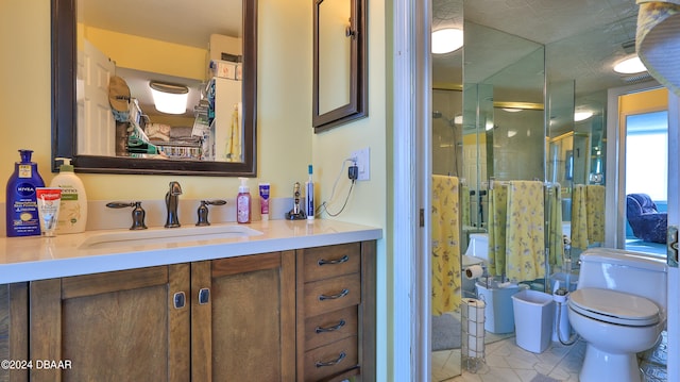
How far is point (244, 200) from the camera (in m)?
1.348
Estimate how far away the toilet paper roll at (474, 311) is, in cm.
166.2
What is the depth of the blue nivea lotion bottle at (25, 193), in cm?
99.2
